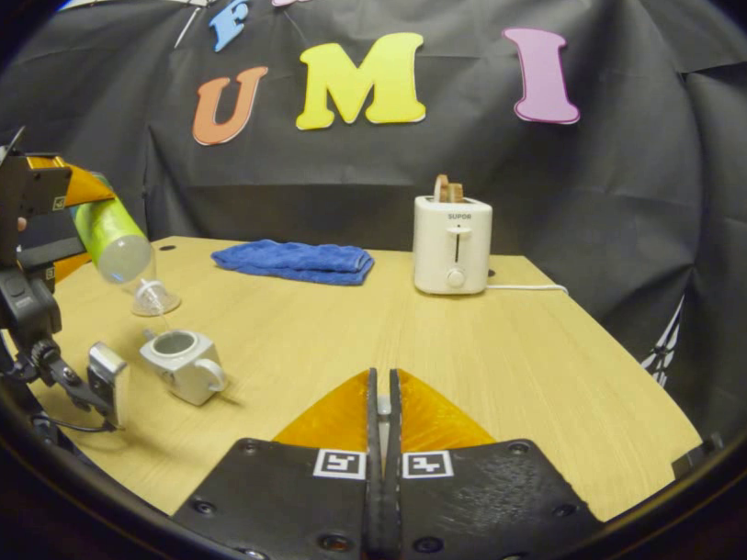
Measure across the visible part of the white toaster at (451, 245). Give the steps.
Actual span ≈ 12.7 cm
Opposite edges: (412, 244), (490, 247)
Span in the image = sqrt((490 - 412)^2 + (247 - 244)^2) = 78 px
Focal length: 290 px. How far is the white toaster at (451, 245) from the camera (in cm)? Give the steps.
Depth = focal length * actual span / span in the image = 290 * 12.7 / 78 = 47.2 cm
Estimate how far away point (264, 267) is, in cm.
56.5
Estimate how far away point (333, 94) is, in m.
0.67
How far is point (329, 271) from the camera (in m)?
0.56
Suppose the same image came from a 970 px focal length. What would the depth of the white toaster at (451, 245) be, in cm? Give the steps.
Depth = focal length * actual span / span in the image = 970 * 12.7 / 78 = 157.9 cm
